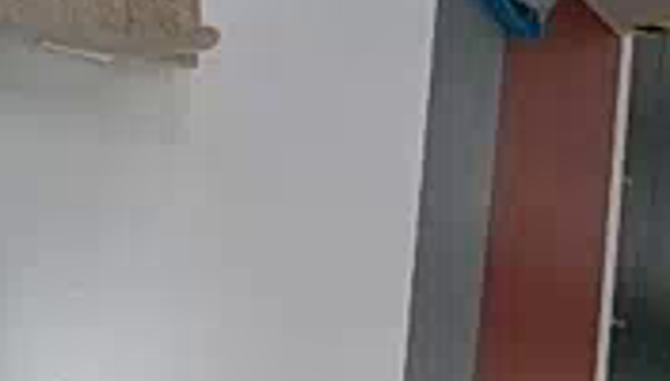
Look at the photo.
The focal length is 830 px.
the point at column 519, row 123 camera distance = 2.4 m
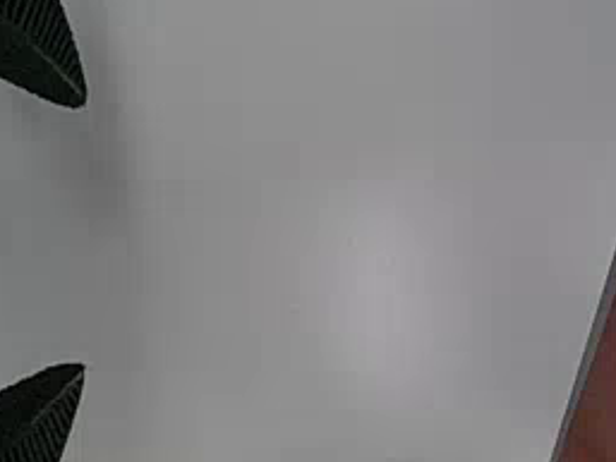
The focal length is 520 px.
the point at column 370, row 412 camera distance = 0.3 m
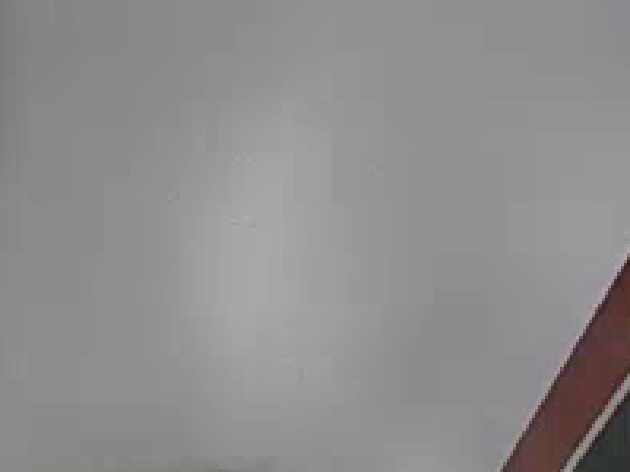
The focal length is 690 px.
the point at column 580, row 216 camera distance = 0.4 m
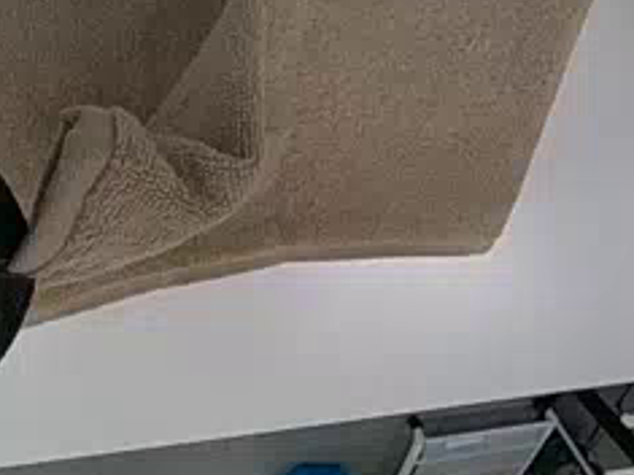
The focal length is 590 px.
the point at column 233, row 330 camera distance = 0.4 m
